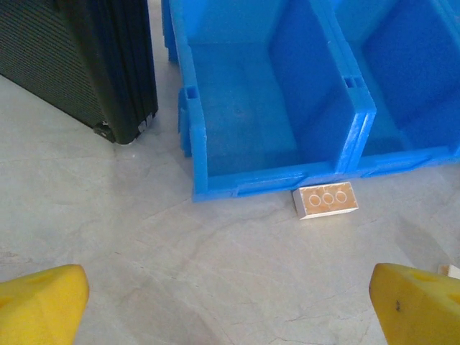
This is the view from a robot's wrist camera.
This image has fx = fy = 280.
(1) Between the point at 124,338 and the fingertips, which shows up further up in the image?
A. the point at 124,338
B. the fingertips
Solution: B.
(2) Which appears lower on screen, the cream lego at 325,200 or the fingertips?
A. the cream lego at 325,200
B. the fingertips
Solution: B.
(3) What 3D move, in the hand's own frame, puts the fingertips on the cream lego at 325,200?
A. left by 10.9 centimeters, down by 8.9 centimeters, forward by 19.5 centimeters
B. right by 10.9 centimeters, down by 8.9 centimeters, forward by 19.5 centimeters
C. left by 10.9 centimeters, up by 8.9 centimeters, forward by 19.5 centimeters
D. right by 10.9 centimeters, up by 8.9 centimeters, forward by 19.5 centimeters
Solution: B.
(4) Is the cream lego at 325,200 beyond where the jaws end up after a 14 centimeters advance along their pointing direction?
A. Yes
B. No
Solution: A.
